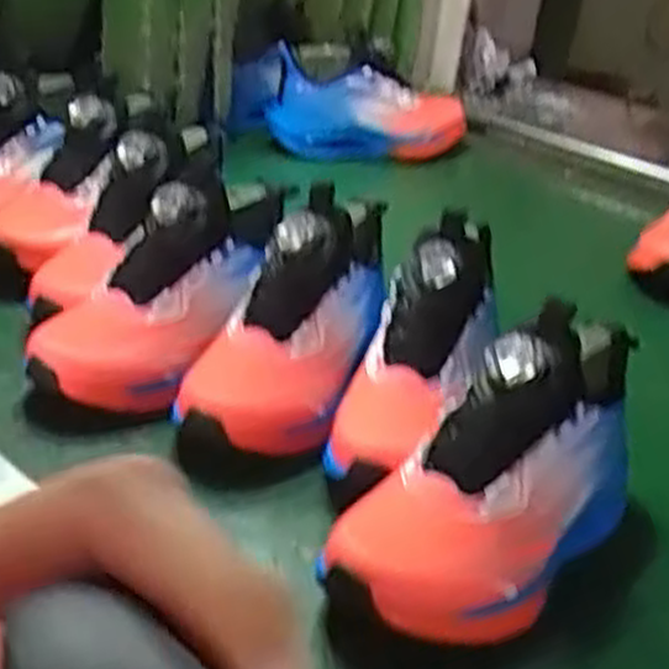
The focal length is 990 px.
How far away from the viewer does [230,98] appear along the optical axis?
106.6cm

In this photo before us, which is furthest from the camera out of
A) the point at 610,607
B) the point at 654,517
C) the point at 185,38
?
the point at 185,38

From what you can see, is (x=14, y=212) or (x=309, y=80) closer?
(x=14, y=212)

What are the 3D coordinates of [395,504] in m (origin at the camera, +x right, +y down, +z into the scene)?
(0.030, 0.083, 0.485)

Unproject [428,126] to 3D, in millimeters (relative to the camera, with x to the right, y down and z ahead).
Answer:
(105, -232, 1123)

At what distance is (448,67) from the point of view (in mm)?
1294

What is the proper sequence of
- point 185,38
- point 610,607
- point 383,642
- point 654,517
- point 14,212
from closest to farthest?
point 383,642, point 610,607, point 654,517, point 14,212, point 185,38

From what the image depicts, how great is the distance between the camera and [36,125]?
2.665 ft

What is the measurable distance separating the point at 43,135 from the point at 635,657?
60.6 cm

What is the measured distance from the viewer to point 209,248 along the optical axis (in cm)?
64.3

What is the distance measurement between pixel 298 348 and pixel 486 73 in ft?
2.59

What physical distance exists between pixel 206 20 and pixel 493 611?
73.1 cm

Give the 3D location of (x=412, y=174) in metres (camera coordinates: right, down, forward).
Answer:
(0.086, -0.177, 1.108)

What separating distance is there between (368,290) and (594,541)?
217 mm

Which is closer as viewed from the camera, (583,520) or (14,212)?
(583,520)

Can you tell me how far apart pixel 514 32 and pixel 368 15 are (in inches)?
11.25

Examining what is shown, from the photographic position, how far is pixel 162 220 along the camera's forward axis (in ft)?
2.09

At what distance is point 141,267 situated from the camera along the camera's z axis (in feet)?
2.10

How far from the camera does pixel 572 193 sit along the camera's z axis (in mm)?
1094

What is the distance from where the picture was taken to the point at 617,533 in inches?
21.96

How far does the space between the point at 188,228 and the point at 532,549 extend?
299mm

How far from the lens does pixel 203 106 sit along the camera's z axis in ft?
3.39

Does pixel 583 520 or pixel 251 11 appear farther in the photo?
pixel 251 11
